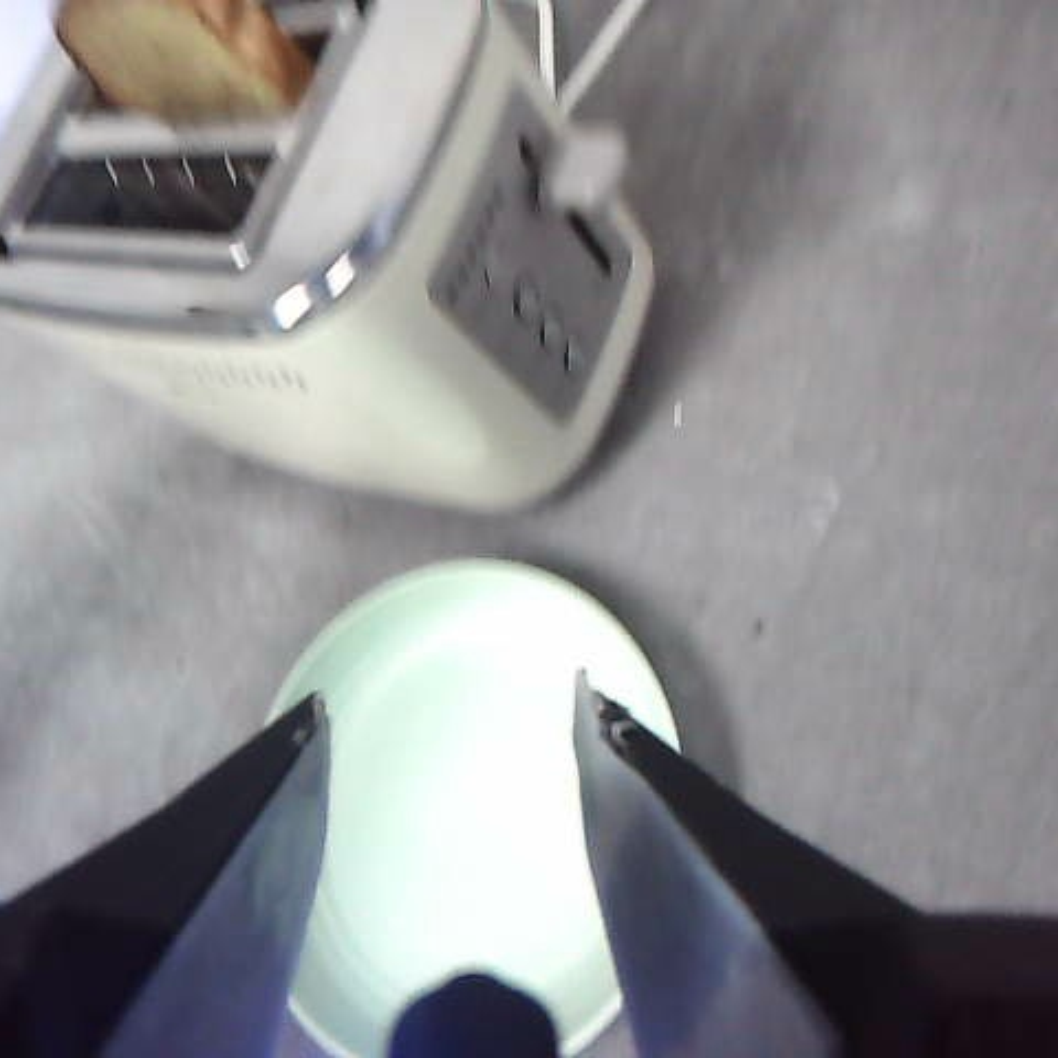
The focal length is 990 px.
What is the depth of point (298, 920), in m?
0.112
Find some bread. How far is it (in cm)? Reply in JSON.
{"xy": [179, 60], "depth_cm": 36.9}
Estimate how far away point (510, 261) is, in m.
0.344
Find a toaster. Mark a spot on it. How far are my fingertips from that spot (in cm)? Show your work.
Where the fingertips would meet: at (466, 764), depth ≈ 12.3 cm
Toaster: at (384, 287), depth ≈ 30.6 cm
Ahead = object depth - fingertip depth = 30.6 - 12.3 = 18.3 cm
Right of the fingertips ≈ -2.4 cm
Down from the fingertips ≈ -10.3 cm
Straight-line distance = √(ahead² + right² + down²) = √(18.3² + (-2.4)² + (-10.3)²) = 21.1 cm
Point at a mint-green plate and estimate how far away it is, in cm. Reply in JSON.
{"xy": [452, 876], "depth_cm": 39.2}
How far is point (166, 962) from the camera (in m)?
0.074
